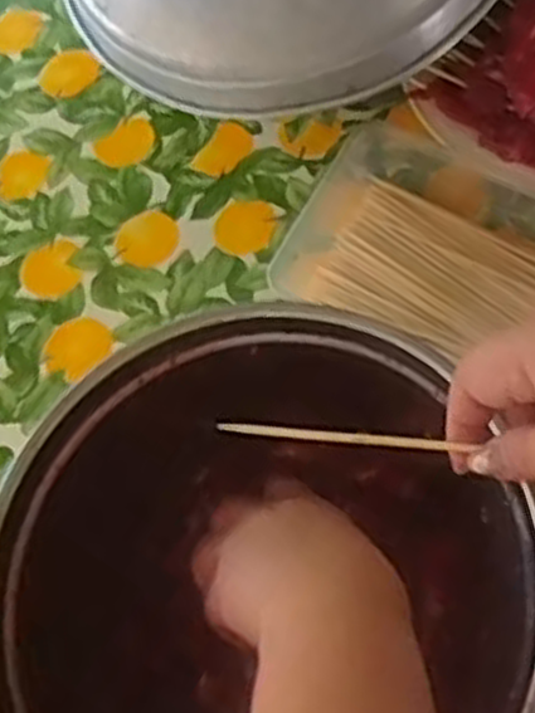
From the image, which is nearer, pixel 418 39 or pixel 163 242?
pixel 418 39

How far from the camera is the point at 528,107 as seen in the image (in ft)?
2.071

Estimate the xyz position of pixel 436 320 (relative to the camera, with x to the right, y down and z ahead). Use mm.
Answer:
(115, -25, 649)

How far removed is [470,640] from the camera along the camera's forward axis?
52.6 cm

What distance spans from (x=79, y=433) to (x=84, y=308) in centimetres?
18.6

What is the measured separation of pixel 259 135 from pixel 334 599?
1.335 ft

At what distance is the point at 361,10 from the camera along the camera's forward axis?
23.58 inches

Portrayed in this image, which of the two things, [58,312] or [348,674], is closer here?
[348,674]

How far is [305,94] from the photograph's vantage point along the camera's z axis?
24.29 inches

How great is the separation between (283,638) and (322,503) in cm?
12.0

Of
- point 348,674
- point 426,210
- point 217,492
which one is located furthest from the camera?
point 426,210

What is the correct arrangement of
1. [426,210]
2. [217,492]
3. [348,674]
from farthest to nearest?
[426,210], [217,492], [348,674]

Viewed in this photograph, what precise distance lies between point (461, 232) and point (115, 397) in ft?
0.912

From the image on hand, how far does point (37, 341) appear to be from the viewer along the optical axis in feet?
2.293

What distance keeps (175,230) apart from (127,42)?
0.142 m

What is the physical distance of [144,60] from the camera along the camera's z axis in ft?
2.125

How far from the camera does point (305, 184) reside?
0.715m

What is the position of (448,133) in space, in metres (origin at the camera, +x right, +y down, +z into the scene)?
(0.135, -0.166, 0.692)

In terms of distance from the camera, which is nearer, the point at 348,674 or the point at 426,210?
the point at 348,674

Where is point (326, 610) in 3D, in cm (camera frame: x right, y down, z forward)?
(2.6, 10.6, 42.2)

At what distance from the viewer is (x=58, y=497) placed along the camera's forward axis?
0.594m

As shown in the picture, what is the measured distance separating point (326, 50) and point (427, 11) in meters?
0.073

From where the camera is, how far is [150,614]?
595 millimetres
